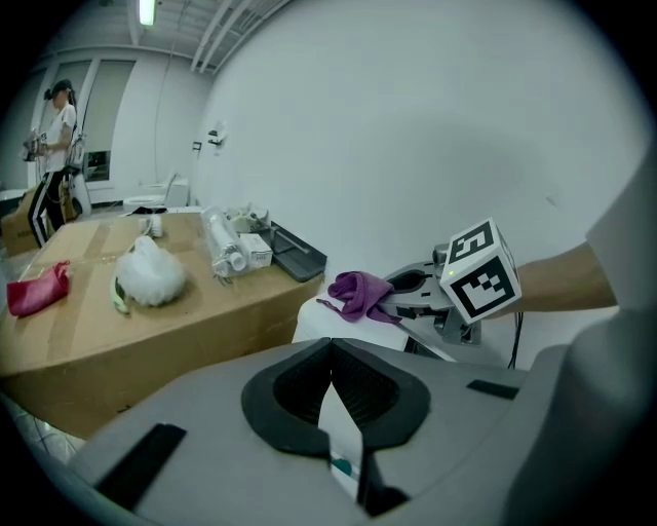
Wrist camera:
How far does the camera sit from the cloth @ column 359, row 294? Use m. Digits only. 0.199
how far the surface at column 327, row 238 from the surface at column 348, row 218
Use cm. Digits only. 8.5
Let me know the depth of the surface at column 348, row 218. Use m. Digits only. 0.383
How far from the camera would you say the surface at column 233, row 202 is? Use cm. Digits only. 78.9
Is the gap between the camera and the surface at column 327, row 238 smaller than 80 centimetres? Yes
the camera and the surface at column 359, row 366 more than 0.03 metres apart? Yes
